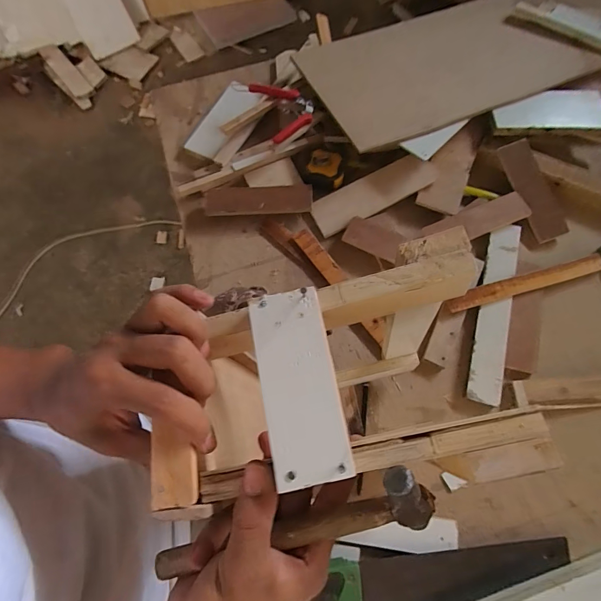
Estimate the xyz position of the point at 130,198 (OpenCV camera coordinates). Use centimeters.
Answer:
(-75.1, -44.8, 161.8)

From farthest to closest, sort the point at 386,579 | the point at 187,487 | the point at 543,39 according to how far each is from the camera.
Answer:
1. the point at 543,39
2. the point at 386,579
3. the point at 187,487

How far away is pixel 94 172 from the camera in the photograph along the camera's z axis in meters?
1.671

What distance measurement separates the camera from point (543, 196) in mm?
690

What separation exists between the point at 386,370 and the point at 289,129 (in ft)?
1.521

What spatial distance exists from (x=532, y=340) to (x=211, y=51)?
195.7 centimetres

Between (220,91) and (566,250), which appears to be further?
(220,91)

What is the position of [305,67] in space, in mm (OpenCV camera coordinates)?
(10, -472, 745)

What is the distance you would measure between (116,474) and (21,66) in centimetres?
234.7

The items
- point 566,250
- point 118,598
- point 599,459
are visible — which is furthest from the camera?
point 566,250

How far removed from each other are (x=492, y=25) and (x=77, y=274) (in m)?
1.550

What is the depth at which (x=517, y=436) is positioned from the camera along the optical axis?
21.4 centimetres

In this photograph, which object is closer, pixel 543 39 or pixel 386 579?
pixel 386 579

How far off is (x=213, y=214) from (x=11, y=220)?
54.64 inches

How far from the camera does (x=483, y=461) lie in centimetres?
21.2

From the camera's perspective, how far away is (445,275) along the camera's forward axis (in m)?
0.244

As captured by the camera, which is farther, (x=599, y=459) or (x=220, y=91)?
(x=220, y=91)

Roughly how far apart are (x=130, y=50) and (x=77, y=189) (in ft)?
2.527

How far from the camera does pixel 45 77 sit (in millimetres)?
1831

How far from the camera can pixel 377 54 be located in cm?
71.9

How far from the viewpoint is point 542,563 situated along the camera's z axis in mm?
515

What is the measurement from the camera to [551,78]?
2.329 feet

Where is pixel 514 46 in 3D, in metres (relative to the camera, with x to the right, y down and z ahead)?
(0.431, -0.511, 0.739)
